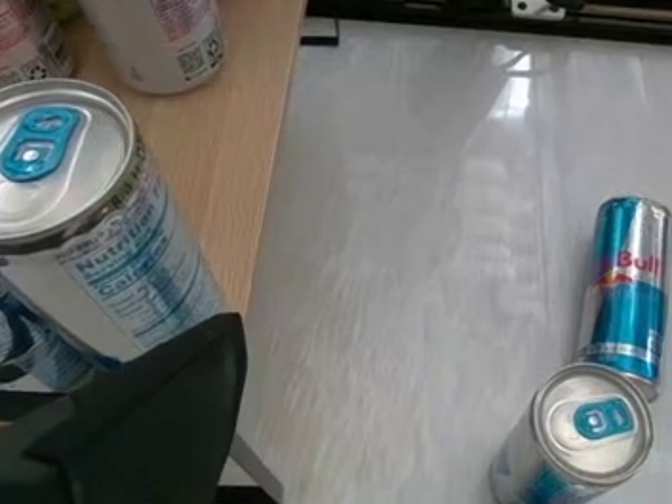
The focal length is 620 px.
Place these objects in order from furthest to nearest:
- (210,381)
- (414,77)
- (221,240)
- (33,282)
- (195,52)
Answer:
(414,77) → (195,52) → (221,240) → (33,282) → (210,381)

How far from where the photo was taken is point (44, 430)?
0.220 feet

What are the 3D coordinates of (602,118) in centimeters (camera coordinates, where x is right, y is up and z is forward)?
(23.0, 11.5, 50.8)

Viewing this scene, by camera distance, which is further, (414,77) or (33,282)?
(414,77)

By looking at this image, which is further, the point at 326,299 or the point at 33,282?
the point at 326,299

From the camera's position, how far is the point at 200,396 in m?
0.09

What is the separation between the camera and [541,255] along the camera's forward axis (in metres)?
0.45

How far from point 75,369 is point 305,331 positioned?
20.7 cm

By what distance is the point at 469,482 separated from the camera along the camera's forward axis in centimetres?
37.3

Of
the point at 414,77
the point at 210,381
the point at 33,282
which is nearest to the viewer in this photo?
the point at 210,381

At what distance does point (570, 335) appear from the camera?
1.358 feet

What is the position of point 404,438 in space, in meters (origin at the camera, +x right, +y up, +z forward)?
(0.044, -0.118, 0.390)

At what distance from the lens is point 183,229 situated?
195mm

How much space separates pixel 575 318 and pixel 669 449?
102 mm

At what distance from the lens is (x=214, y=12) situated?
0.33 meters

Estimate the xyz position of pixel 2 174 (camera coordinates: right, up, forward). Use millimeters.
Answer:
(-82, 19, 161)

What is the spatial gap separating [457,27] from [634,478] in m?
0.42

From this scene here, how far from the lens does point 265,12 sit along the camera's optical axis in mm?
379

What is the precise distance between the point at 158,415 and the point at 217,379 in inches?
0.67

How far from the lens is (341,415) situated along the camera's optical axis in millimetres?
402

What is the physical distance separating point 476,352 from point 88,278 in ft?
0.98

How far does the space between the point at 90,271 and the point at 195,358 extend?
9.6 cm

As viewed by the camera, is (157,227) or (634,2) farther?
(634,2)
